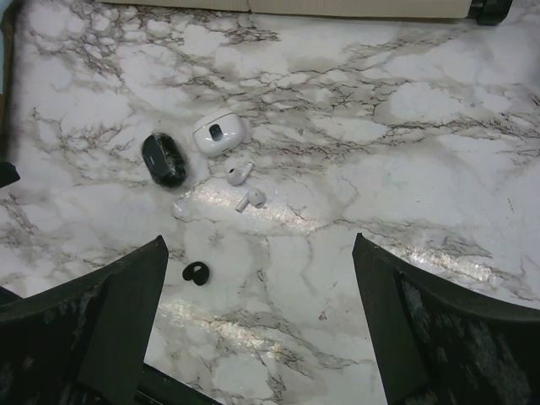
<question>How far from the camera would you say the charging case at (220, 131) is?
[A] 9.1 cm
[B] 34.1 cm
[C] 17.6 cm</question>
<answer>[B] 34.1 cm</answer>
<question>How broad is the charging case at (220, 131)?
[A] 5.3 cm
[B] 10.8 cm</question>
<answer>[A] 5.3 cm</answer>
